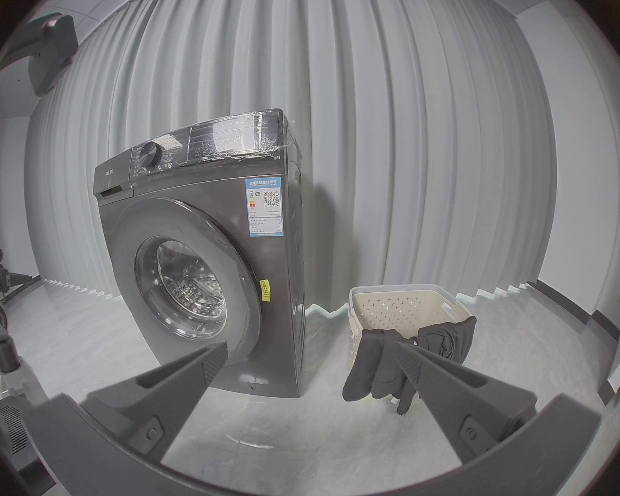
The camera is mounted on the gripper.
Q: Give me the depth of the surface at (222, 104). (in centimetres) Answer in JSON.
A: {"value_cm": 70.4}
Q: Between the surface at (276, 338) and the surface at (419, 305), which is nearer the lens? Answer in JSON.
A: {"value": "surface at (276, 338)"}
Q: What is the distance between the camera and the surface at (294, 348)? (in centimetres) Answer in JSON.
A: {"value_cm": 43.5}
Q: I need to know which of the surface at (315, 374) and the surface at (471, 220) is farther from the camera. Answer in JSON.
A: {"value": "surface at (471, 220)"}
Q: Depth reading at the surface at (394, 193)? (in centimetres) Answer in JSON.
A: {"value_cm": 87.0}
